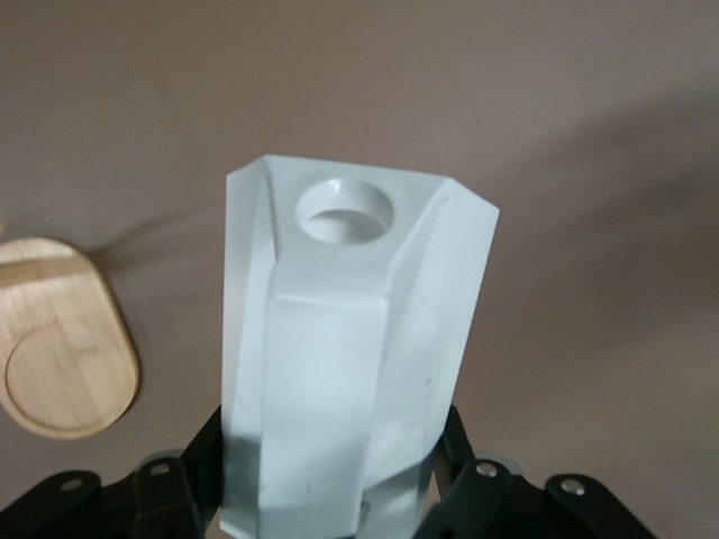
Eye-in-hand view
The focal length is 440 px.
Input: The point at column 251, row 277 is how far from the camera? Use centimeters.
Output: 10.1cm from the camera.
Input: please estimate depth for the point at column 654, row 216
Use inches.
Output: It's 22.8in away.
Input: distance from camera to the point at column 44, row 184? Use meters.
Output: Its depth is about 0.445m.
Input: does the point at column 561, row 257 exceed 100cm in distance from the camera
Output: No.
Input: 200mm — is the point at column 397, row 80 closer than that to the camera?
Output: No.
